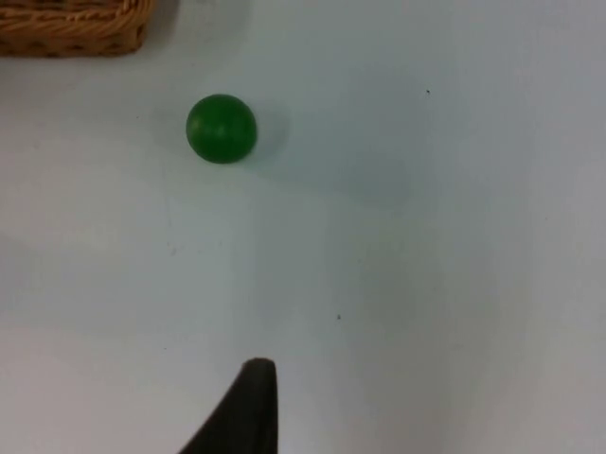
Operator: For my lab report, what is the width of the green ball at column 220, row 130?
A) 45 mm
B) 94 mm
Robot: A
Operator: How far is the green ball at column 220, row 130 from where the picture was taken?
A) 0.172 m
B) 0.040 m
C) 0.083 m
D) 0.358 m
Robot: D
